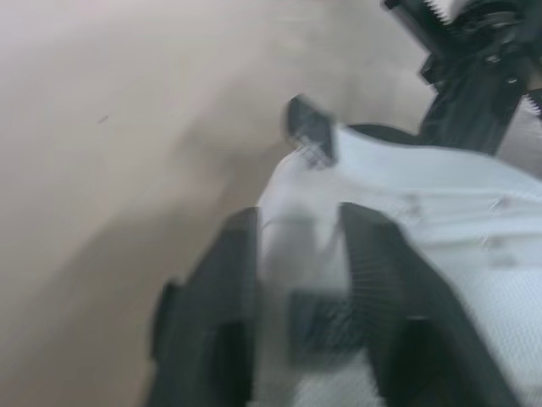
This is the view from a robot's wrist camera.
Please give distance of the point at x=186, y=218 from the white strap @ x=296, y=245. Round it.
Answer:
Approximately 6 centimeters.
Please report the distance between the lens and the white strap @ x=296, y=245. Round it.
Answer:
Approximately 10 centimeters.
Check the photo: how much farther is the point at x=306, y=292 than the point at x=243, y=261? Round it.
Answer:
Approximately 2 centimeters.
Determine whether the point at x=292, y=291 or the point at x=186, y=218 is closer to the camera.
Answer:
The point at x=292, y=291.
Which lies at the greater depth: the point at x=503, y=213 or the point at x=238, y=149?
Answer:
The point at x=238, y=149.
